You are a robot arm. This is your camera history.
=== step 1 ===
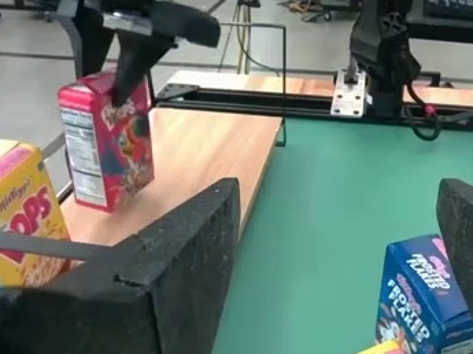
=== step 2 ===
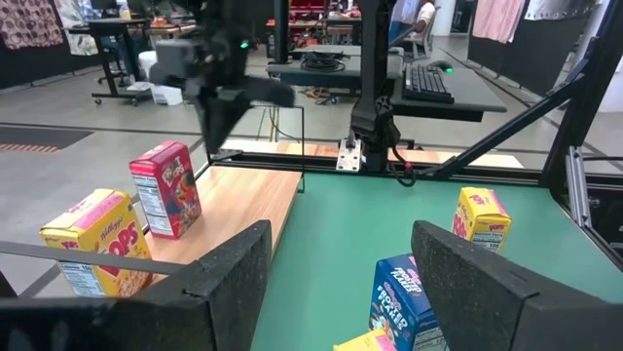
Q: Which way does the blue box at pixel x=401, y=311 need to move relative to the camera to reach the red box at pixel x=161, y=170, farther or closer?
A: Farther.
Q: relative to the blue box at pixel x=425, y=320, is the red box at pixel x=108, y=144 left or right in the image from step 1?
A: Left.
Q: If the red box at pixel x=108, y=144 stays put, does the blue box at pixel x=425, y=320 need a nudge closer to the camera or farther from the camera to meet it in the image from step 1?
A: Farther.
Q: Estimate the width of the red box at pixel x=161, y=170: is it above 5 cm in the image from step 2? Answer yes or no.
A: Yes.
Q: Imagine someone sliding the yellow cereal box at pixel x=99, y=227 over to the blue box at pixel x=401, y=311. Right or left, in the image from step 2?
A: Right.
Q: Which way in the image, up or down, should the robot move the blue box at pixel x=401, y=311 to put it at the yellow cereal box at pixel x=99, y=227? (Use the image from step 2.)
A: Up.
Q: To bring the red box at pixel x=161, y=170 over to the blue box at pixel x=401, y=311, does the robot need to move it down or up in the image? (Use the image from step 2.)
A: Down.
